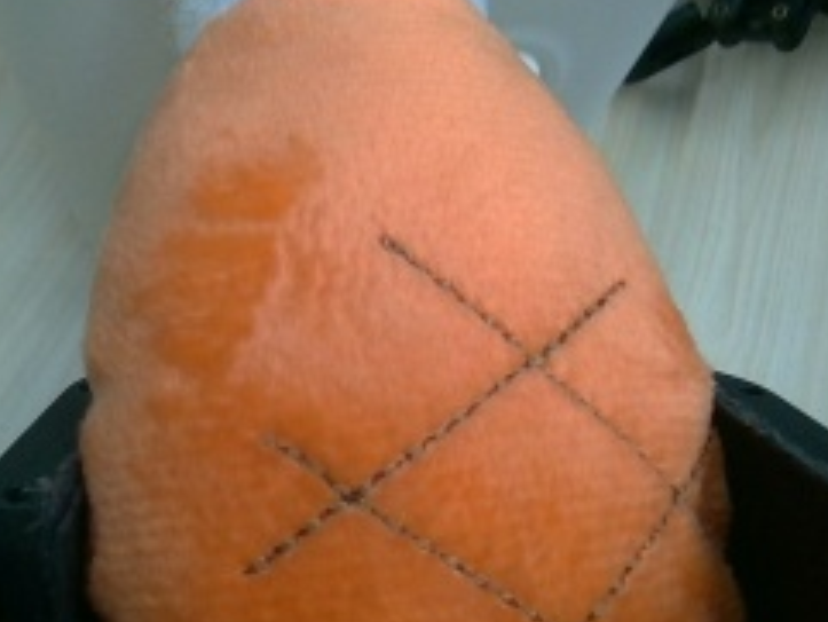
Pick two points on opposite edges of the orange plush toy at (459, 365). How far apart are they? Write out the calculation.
Physical size ≈ 6.0 cm
Edges: (94, 384), (694, 354)
Size in pixels = √((694 - 94)² + (384 - 354)²) = 601 px
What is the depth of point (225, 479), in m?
0.064
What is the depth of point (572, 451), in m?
0.067
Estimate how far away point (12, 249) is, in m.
0.269
